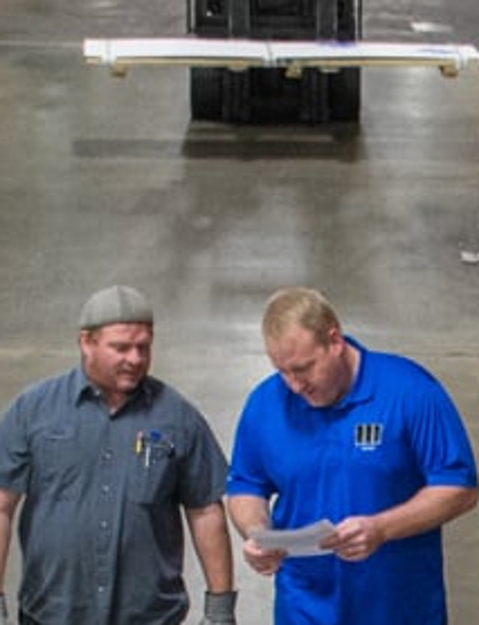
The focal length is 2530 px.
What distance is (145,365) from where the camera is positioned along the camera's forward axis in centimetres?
674

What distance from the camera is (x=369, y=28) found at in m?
22.6

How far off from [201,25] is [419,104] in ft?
5.98

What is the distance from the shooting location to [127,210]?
626 inches

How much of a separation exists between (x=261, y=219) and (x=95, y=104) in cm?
365

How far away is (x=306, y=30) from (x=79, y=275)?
187 inches

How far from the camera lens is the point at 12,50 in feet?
69.2

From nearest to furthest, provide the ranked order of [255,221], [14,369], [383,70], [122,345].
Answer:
[122,345] < [14,369] < [255,221] < [383,70]

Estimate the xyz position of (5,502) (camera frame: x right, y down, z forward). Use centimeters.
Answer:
(-64, 52, 690)

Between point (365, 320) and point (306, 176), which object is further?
point (306, 176)

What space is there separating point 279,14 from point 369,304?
212 inches

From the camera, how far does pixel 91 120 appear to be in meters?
18.5

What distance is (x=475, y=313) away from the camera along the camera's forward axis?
45.1 feet

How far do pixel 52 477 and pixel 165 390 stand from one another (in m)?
0.41

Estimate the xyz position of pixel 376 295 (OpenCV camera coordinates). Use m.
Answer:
(0.76, -0.09, 14.08)

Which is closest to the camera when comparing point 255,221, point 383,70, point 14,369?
point 14,369

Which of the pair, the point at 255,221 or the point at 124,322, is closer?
the point at 124,322

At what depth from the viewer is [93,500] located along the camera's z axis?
22.4ft

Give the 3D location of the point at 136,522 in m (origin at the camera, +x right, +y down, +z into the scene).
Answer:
(-0.28, 0.57, 6.83)

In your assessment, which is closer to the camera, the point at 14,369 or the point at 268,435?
the point at 268,435

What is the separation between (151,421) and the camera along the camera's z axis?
685 centimetres

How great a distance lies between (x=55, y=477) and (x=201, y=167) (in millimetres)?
10360

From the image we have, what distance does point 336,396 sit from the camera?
6.59 m
